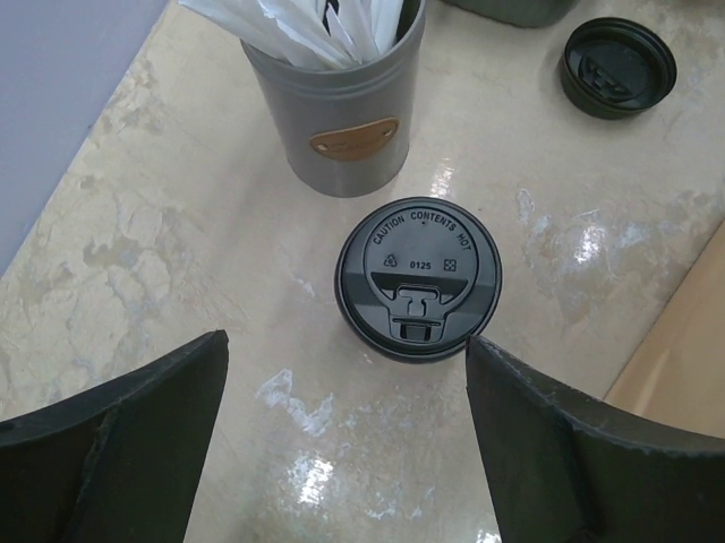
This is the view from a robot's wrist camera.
(1) distance from camera to the surface at <335, 527>? Answer in a sentence.
Solution: That's 30.9 cm.
(2) distance from camera to the surface at <33, 231>? Answer in a sentence.
Solution: That's 36.4 cm.
(3) distance from camera to the surface at <348, 263>? Answer in a sentence.
Solution: That's 23.0 cm.
